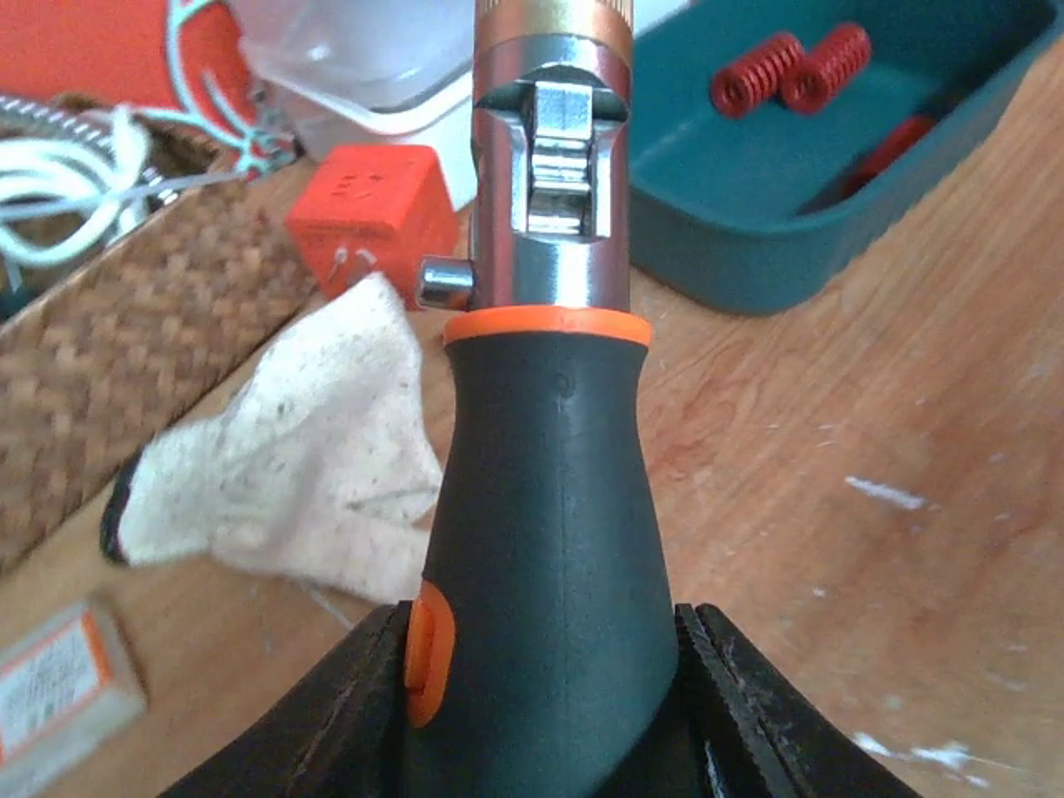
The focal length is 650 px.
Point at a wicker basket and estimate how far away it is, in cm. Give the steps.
Pixel: (105, 361)
Endpoints: (49, 291), (167, 424)
Size in pixels = sqrt((167 - 49)^2 + (424 - 291)^2) = 178 px
Actual size: about 7.6 cm
Depth = focal length * actual size / size in pixels = 650 * 7.6 / 178 = 27.8 cm
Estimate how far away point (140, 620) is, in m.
0.257
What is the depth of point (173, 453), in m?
0.292
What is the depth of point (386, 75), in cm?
30.8
